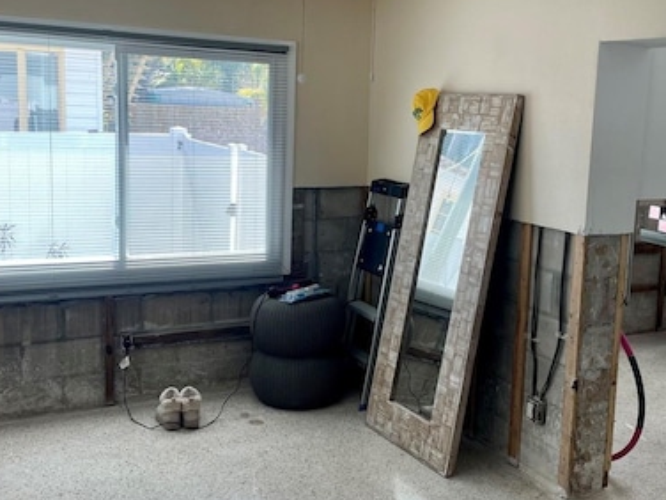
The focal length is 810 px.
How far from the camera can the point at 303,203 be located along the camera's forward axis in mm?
5173

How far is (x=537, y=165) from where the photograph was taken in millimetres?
3754

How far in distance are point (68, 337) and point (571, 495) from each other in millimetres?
2845

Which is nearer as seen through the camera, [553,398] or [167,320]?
[553,398]

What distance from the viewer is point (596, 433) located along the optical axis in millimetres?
3694

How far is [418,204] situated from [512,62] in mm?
957

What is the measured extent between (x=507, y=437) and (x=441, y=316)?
2.29ft

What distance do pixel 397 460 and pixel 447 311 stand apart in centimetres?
79

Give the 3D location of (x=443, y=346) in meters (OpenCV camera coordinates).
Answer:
(0.57, 0.50, 4.14)

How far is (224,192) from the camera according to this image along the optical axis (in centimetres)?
497

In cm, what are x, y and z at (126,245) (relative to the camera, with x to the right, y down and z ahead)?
(-118, -3, 477)

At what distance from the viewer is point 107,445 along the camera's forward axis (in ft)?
14.1

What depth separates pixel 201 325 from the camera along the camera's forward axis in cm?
501

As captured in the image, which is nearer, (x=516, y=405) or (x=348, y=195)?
(x=516, y=405)

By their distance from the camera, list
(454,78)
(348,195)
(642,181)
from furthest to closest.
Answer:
(348,195) → (454,78) → (642,181)

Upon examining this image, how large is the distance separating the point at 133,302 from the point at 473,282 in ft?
6.67

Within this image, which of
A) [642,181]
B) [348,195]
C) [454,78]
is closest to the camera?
[642,181]

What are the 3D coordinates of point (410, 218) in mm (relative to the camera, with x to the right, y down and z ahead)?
(432, -173, 4497)

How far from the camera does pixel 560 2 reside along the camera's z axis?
355 cm

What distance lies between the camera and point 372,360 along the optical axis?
4.70 m

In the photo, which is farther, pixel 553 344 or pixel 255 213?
pixel 255 213

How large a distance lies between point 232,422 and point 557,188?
2.22 metres

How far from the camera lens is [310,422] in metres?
4.59
